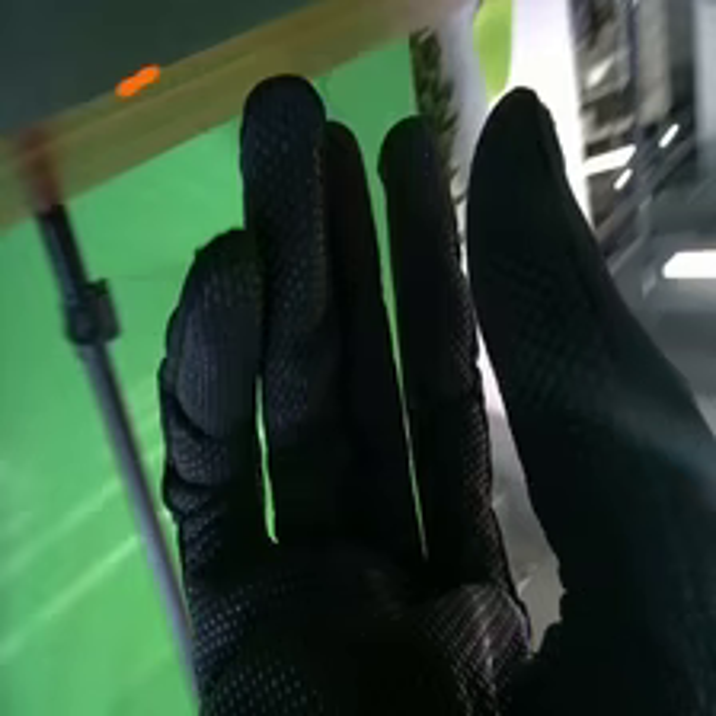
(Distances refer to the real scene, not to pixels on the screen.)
Prompt: How far are the spot at x=139, y=471 and the spot at x=116, y=391 from each other? No need to be exact. Use a full sentence.
Response: A straight line from the spot at x=139, y=471 to the spot at x=116, y=391 would be 5 centimeters long.

Prompt: Tell me if the spot at x=36, y=324 is farther away than the spot at x=139, y=471. True or false?
Response: true

Prompt: I want to know how far the spot at x=113, y=529 is from the camera. No need to be exact. Use a full sentence.
Response: From the lens, the spot at x=113, y=529 is about 98 centimeters away.

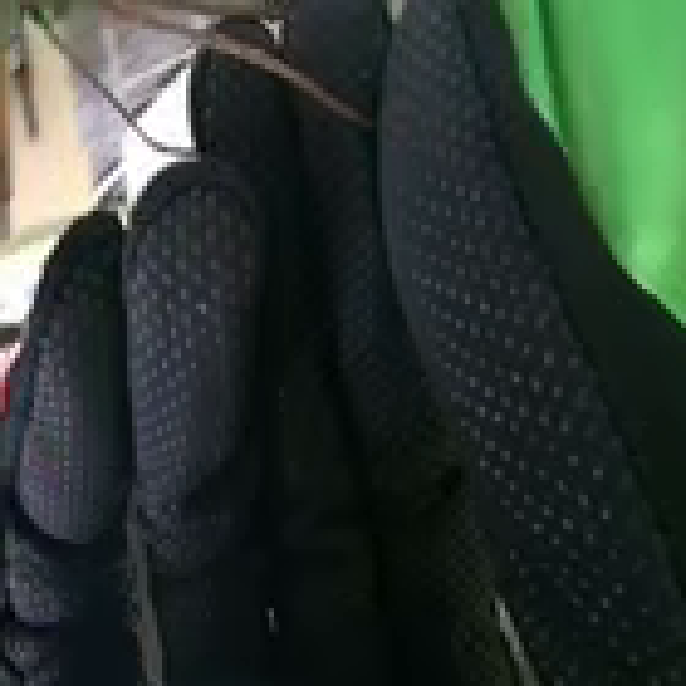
Prompt: How far are the spot at x=644, y=208 and the spot at x=541, y=80 from each other? No need to be exact. Use a full sentence.
Response: A straight line from the spot at x=644, y=208 to the spot at x=541, y=80 would be 25 centimeters long.

Prompt: I want to know how far the spot at x=541, y=80 is from the camera. No need to be exact. Use a full sentence.
Response: From the lens, the spot at x=541, y=80 is about 122 centimeters away.

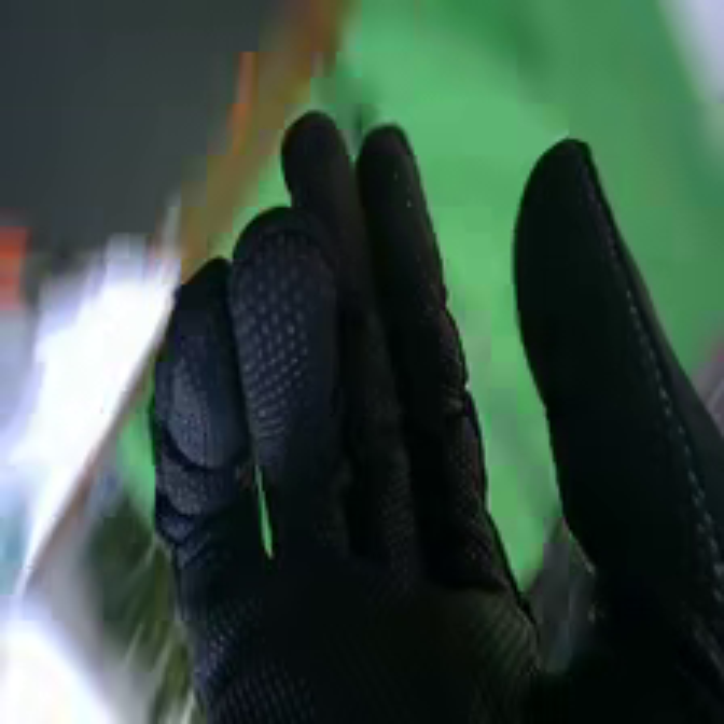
Prompt: How far are the spot at x=1, y=340 and the spot at x=218, y=182 from each other? No need to be exact. Use a full sentence.
Response: A straight line from the spot at x=1, y=340 to the spot at x=218, y=182 would be 18 centimeters long.

Prompt: I want to know how far the spot at x=63, y=670 is from the camera. No need to be exact. Use a full sentence.
Response: From the lens, the spot at x=63, y=670 is about 228 centimeters away.

